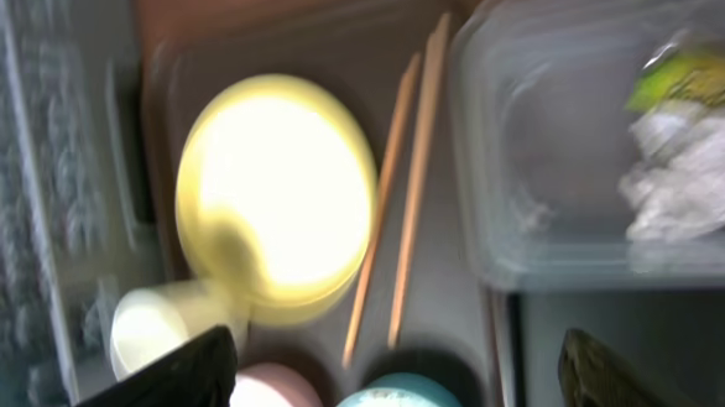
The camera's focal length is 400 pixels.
With the gripper as reference, the light blue bowl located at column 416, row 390 sits to the right.
With respect to the gripper tips, the lateral displacement of the yellow plate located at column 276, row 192 is 97 millimetres to the left.
Depth-wise, along the approach, the light blue bowl lies in front of the fingers by 138 millimetres.
